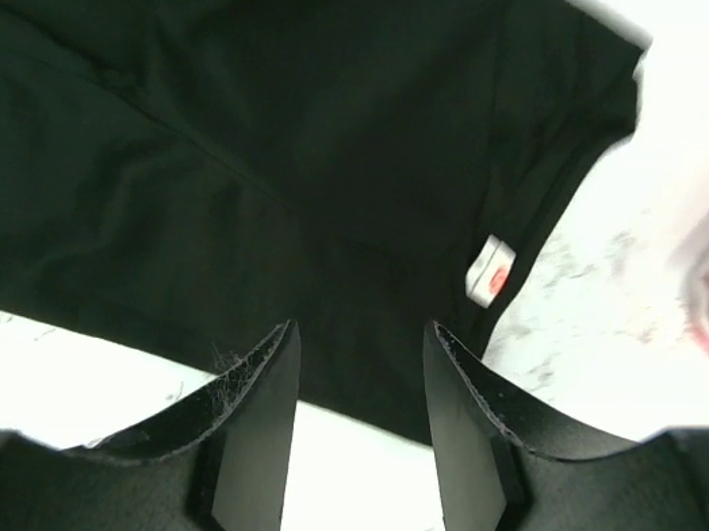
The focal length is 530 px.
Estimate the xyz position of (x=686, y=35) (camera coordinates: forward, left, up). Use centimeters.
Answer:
(28.1, -18.2, 12.6)

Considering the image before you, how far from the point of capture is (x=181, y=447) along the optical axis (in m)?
0.067

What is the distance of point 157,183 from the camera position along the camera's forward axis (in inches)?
8.88

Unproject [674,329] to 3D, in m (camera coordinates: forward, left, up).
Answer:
(0.336, -0.208, -0.041)

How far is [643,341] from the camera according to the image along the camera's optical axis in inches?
13.05

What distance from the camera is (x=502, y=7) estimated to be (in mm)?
243

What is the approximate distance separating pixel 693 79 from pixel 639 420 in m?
0.219

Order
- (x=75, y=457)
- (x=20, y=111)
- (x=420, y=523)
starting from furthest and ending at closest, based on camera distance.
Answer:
(x=420, y=523) → (x=20, y=111) → (x=75, y=457)

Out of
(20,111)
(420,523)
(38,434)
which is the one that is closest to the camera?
(20,111)

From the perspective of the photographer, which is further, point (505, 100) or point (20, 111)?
point (505, 100)

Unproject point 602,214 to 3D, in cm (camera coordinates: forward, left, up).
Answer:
(29.7, -14.2, 2.9)

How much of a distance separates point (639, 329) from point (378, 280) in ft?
0.599

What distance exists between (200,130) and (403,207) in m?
0.100

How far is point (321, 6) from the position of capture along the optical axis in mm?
223

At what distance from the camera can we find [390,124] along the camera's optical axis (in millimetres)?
245

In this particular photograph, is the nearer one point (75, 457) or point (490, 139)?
point (75, 457)

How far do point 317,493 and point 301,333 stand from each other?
100 millimetres

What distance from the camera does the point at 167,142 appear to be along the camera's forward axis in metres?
0.222

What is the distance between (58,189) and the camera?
0.709 feet

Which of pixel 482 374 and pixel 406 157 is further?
pixel 406 157

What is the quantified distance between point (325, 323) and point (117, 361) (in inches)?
3.86

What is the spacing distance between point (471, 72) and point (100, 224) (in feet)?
0.591

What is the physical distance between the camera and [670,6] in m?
0.273
